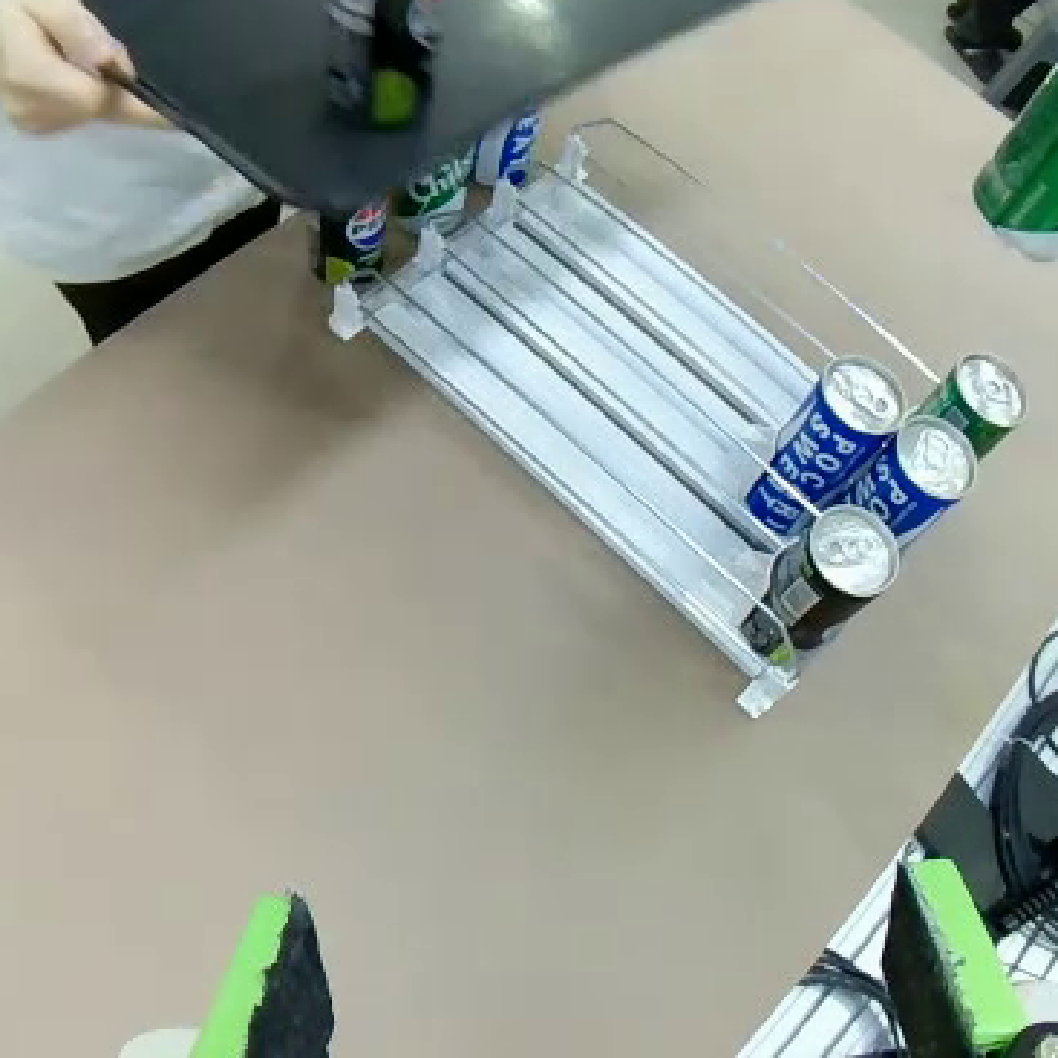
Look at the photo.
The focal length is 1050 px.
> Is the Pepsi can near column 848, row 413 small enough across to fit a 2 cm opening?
Nope.
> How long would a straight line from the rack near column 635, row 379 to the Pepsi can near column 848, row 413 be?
18.7 cm.
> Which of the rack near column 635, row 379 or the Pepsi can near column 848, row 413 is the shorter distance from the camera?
The Pepsi can.
